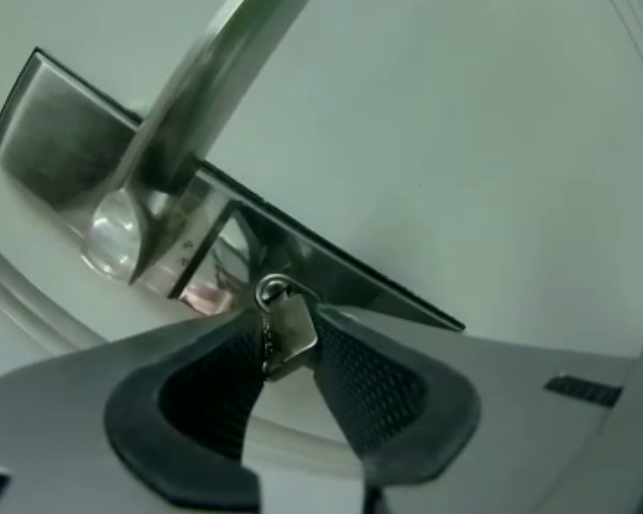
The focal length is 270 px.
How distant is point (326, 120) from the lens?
131 millimetres

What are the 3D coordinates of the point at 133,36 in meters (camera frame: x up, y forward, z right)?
(0.112, 0.090, -0.100)

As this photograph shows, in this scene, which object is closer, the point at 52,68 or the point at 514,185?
the point at 52,68

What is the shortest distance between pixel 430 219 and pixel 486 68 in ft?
0.365

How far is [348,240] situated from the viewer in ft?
0.513

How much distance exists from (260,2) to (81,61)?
124 millimetres

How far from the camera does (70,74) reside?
8.8cm

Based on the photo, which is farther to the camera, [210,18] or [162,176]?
[210,18]

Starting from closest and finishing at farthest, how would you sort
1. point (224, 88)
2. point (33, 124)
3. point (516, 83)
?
point (224, 88) < point (33, 124) < point (516, 83)

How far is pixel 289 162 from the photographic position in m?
0.134

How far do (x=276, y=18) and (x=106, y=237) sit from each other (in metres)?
0.088

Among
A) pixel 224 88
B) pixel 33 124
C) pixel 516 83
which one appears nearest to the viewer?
pixel 224 88

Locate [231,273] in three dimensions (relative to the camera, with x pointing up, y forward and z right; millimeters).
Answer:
(-9, 134, -44)

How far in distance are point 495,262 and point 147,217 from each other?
21.3 cm

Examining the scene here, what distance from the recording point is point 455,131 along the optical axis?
15.0 cm

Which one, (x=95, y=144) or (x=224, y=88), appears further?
(x=95, y=144)

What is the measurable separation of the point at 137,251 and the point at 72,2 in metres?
0.164

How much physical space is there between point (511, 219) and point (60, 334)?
0.378 meters

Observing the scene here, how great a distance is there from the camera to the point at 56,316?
174 millimetres

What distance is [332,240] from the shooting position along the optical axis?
0.154 m

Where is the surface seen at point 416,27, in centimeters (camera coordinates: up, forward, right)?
(13.4, 12.4, 6.4)

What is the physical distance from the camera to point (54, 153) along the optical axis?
0.093 meters

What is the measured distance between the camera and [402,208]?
158 mm
